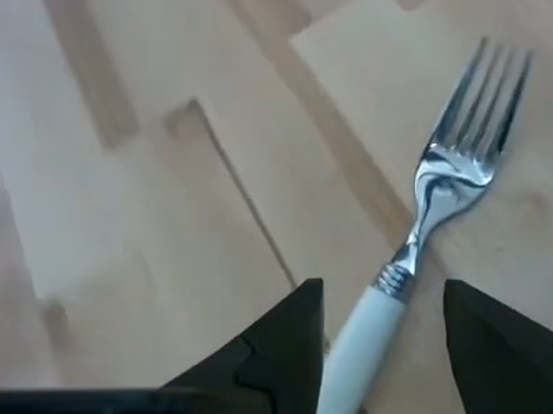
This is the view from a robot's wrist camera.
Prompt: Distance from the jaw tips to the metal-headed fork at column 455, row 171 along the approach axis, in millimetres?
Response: around 46 mm

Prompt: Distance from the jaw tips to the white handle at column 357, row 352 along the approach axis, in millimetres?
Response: around 13 mm

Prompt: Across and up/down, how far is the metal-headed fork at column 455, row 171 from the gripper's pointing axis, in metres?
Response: 0.026 m to the right / 0.020 m up

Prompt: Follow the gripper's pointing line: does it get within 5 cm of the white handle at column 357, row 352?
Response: yes

